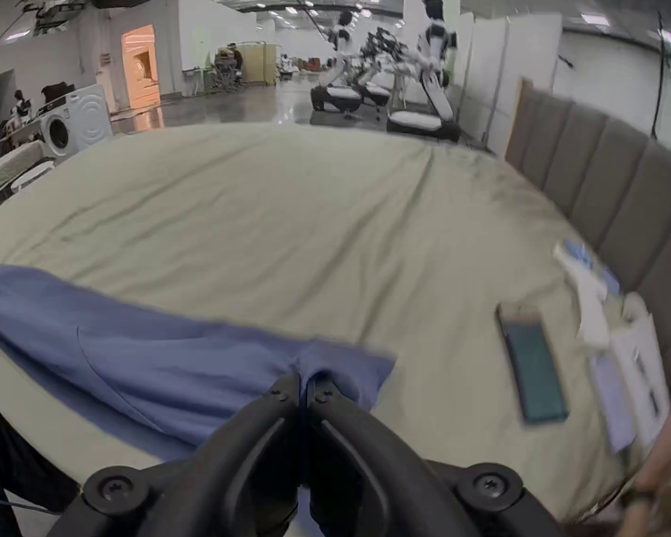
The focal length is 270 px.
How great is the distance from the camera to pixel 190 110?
12.704ft

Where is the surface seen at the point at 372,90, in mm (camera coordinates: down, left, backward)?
(-3176, -749, -4094)

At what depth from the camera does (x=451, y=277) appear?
1.160 ft

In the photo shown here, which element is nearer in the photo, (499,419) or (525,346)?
(499,419)

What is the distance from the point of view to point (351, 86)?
3853 millimetres

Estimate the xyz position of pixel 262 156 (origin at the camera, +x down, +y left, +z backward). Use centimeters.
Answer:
(-29.5, 18.5, -63.9)

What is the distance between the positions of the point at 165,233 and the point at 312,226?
23.8 cm

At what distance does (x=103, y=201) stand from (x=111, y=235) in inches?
7.22

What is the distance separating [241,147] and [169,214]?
38.3 cm

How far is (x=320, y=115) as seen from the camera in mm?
3310

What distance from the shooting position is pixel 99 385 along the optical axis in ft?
0.470

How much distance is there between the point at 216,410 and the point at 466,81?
4614 mm

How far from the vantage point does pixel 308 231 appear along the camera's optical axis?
1.301 feet

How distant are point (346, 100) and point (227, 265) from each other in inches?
149.28

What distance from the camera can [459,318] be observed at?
0.300 metres

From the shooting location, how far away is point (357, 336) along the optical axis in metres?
0.270

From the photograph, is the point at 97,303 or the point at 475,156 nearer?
the point at 97,303

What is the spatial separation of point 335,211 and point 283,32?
27.495 ft

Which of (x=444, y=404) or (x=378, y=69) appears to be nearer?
(x=444, y=404)

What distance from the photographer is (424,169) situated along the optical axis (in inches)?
26.28

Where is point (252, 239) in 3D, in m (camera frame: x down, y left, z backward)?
(-0.042, 0.120, -0.371)

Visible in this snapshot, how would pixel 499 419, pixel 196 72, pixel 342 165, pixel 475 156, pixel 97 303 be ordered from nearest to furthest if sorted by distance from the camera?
pixel 499 419
pixel 97 303
pixel 342 165
pixel 475 156
pixel 196 72

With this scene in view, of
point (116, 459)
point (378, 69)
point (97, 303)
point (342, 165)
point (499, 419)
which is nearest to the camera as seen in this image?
point (116, 459)
